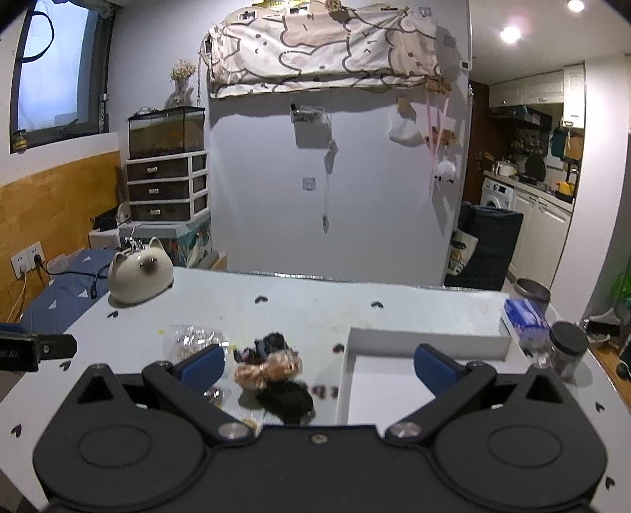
Q1. What's the range from the camera to the surface at (385, 77)? A rough figure will do. Tell me briefly.
A1. Approximately 96cm.

Q2. What's the length of the vector from the surface at (521, 208) to the surface at (189, 250)? A rough figure will do. Tell me briefly.
A2. My estimate is 259cm.

Q3. Say the depth of the surface at (521, 208). A rough figure will do. Tell me briefly.
A3. I'd say 213cm.

Q4. Estimate how far from the lens the surface at (320, 367) is. A rough figure will do. Tell me briefly.
A4. Somewhere near 47cm.

Q5. Which of these two is further from the camera: the surface at (279, 47), the surface at (570, 235)? Tell me briefly.
A5. It's the surface at (570, 235).

